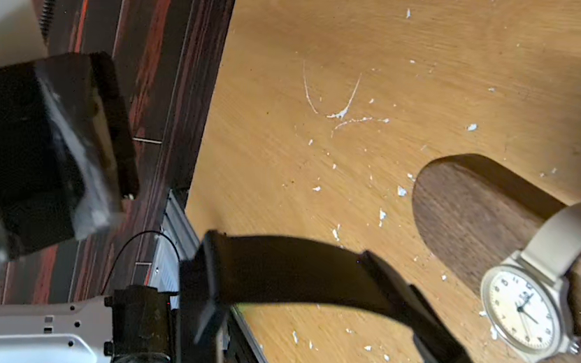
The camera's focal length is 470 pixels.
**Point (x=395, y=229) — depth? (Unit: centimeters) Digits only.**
38

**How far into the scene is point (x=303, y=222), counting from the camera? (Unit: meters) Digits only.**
0.48

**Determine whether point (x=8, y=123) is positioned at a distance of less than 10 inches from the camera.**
yep

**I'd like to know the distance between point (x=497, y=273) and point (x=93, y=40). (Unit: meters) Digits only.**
0.65

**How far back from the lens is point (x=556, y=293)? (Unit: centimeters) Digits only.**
19

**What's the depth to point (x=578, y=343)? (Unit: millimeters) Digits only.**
189

